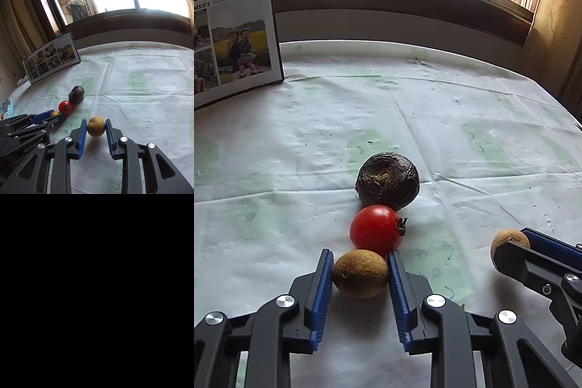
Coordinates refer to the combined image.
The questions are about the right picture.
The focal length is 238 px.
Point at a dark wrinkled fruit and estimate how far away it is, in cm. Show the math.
Location: (387, 181)
Edge pixels: (356, 178), (419, 184)
Size in the image = √((419 − 356)² + (184 − 178)²) = 63 px
True size ≈ 3.9 cm
Depth = focal length × true size / size in the image = 238 × 3.9 / 63 = 14.7 cm
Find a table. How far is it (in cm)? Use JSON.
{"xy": [476, 130], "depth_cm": 23.3}
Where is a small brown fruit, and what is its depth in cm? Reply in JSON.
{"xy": [360, 278], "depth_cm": 10.5}
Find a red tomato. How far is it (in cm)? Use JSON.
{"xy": [375, 231], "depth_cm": 12.1}
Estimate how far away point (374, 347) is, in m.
0.102
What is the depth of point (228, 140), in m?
0.193
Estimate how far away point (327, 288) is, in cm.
9.9
